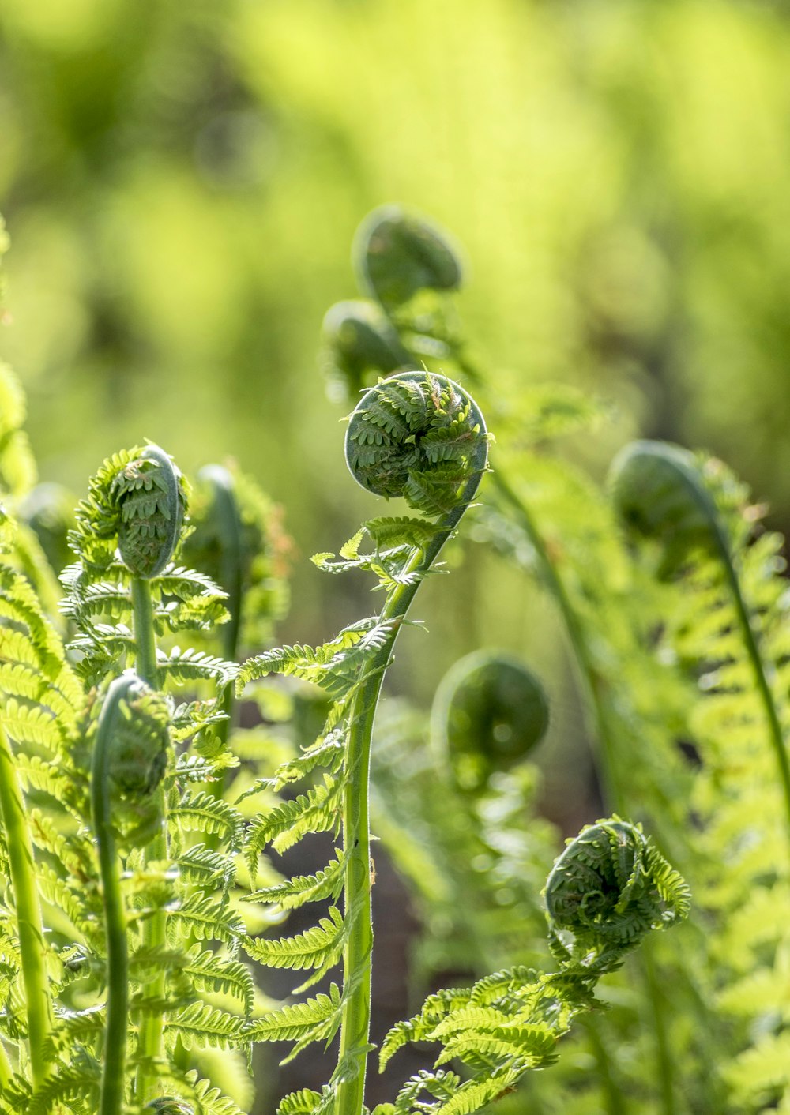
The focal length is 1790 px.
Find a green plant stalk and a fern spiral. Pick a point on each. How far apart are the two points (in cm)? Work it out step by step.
Green plant stalk: pixel (154, 853), depth: about 52.4 cm
Fern spiral: pixel (611, 895), depth: about 49.9 cm
Difference in the image plane: about 13.1 cm
Depth difference = 52.4 - 49.9 = 2.5 cm
Total distance = sqrt(difference in the image plane^2 + depth difference^2) = sqrt(13.1^2 + 2.5^2) = 13.3 cm
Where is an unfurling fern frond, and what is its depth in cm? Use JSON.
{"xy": [348, 667], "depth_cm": 48.2}
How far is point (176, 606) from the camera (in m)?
0.551
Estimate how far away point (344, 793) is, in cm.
51.1
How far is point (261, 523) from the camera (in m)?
0.711
